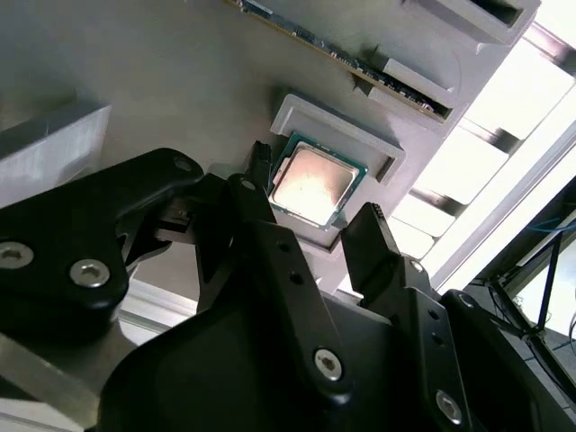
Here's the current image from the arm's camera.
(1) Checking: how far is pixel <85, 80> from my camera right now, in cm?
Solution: Looks like 15.1 centimetres.
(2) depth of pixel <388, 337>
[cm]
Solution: About 8.8 centimetres from the camera.
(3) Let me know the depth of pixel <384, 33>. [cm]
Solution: 14.0 centimetres from the camera.
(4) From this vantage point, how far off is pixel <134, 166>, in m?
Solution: I'd say 0.099 metres.
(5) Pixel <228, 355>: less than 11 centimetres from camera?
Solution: yes
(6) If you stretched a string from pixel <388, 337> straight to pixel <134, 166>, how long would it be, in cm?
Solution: Around 8.2 centimetres.
